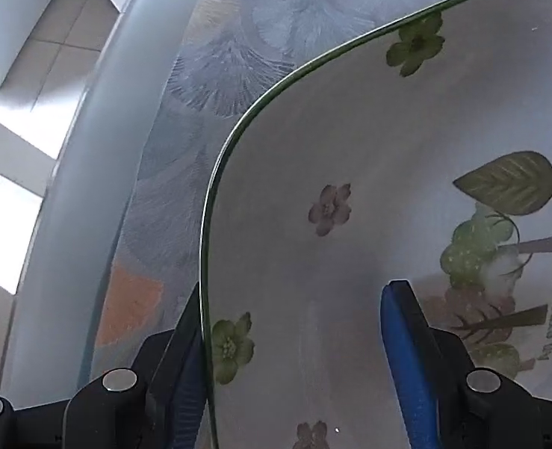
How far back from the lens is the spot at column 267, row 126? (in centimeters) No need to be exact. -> 11 centimeters
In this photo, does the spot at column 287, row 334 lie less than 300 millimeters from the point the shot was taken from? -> Yes
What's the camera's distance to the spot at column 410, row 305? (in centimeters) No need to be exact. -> 11 centimeters
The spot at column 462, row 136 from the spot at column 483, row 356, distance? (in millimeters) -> 73 millimeters
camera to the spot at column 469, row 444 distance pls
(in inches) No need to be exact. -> 3 inches
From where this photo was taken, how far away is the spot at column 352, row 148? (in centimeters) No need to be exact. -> 12 centimeters
